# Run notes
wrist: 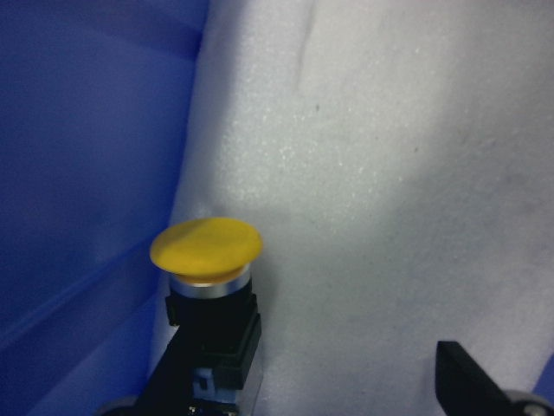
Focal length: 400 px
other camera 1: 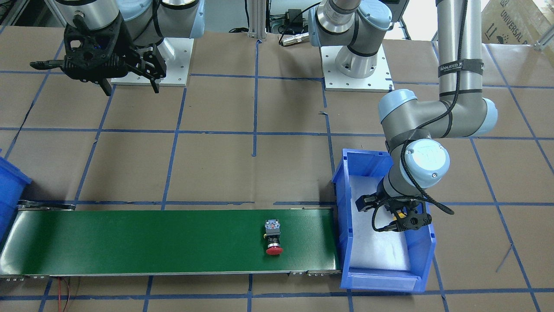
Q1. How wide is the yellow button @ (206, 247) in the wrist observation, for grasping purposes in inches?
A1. about 1.5 in

